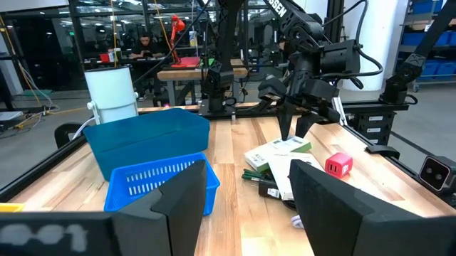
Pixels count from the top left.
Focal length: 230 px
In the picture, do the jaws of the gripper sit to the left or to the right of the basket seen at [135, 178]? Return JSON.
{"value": "right"}

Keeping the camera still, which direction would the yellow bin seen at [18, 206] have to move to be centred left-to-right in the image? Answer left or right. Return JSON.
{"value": "right"}

